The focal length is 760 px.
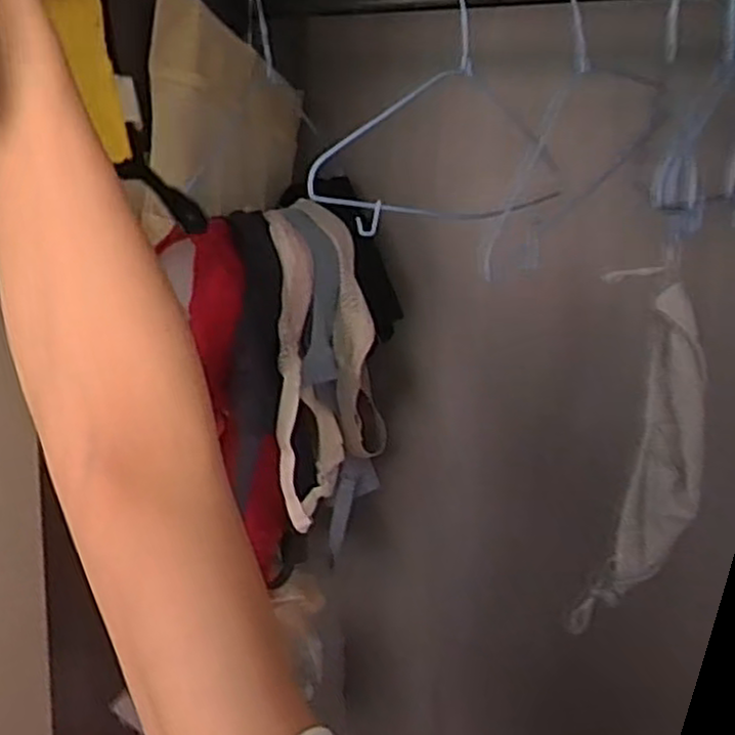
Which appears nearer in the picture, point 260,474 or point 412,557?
point 260,474

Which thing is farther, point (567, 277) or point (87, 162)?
point (567, 277)

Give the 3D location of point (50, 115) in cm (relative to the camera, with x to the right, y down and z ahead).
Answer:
(-14.7, -11.7, 35.3)

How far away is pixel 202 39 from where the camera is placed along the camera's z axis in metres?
0.616

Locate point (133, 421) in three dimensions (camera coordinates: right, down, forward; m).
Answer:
(-0.101, 0.023, 0.330)

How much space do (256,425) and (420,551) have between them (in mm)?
498

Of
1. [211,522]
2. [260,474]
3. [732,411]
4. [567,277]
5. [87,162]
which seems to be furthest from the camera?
[732,411]

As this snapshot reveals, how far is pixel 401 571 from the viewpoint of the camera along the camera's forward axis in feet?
3.379

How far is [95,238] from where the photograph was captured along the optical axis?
342 mm

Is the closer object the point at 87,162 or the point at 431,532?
the point at 87,162

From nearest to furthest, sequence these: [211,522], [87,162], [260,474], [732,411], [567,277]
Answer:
[211,522] → [87,162] → [260,474] → [567,277] → [732,411]

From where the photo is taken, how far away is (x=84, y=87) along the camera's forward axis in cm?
46.5

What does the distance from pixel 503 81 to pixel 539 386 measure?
389 mm

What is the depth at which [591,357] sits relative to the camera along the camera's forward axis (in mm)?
914

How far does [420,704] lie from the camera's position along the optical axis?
1047mm

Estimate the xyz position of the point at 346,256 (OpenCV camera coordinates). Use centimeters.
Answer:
(-2.1, -11.0, 75.2)

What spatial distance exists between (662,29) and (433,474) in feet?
1.832

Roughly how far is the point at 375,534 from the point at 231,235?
55.8 cm

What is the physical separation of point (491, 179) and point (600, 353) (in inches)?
10.76

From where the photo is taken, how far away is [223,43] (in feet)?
2.168

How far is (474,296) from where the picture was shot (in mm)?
999

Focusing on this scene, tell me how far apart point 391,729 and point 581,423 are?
19.48 inches

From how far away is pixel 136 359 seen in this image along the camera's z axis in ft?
1.094
